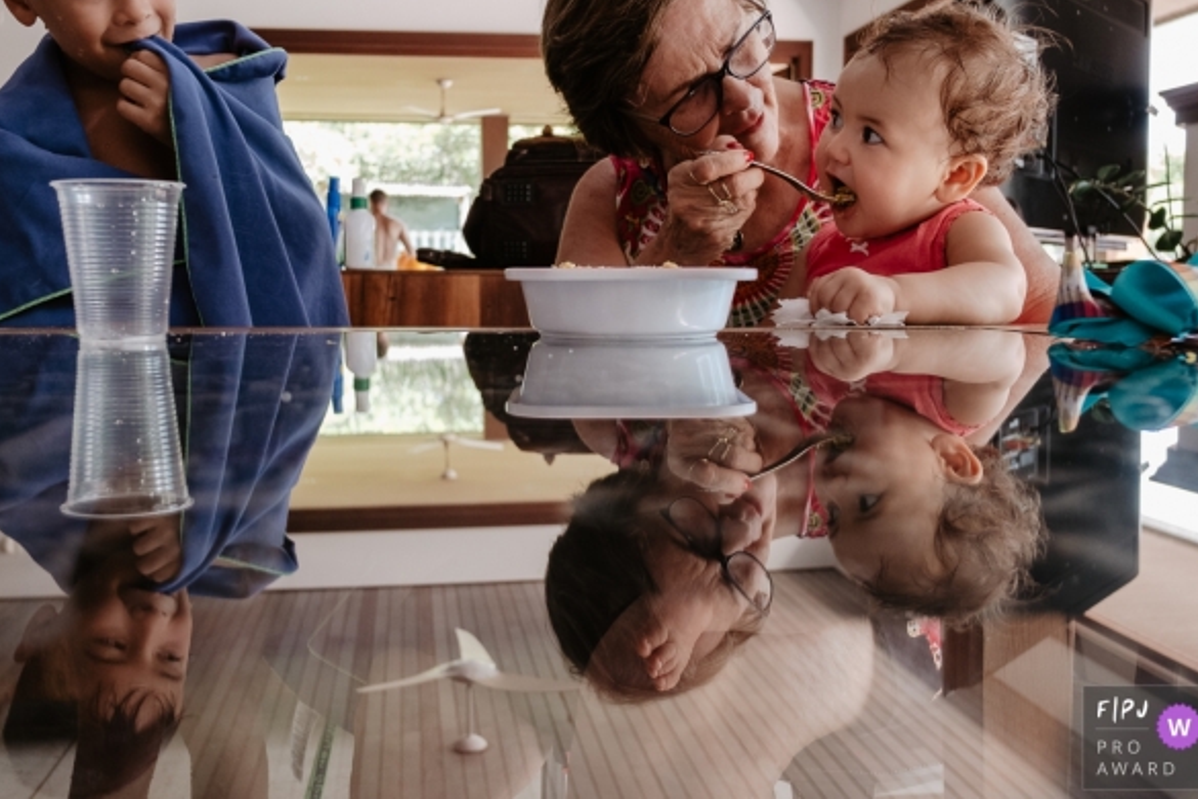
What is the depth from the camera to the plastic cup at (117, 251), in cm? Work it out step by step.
Edge pixels: (117, 179), (117, 343)
Physical span parallel to the image plane: about 11.2 cm
Span in pixels = 343 - 179 = 164 px
Focal length: about 1020 px
Distance from the camera = focal length * physical span / span in pixels = 1020 * 11.2 / 164 = 69.7 cm
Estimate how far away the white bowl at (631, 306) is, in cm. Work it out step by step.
Edge pixels: (505, 276), (757, 276)
Physical span parallel to the image plane: about 17.3 cm
Span in pixels = 757 - 505 = 252 px
Distance from the camera = focal length * physical span / span in pixels = 1020 * 17.3 / 252 = 70.0 cm
